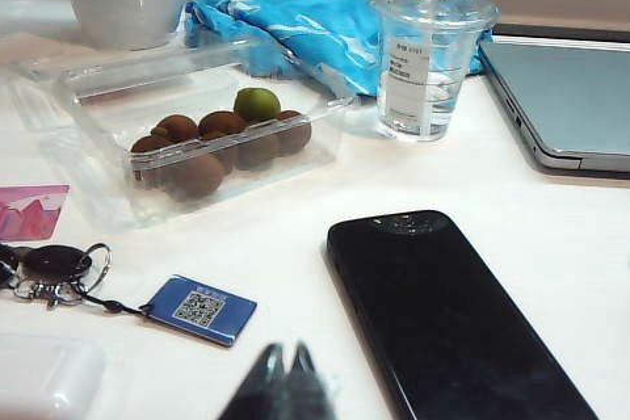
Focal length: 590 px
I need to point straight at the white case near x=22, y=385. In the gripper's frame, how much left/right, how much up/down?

Left by 11.7 centimeters, then down by 12.1 centimeters.

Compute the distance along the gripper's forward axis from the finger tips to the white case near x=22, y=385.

Roughly 9.0 centimeters.

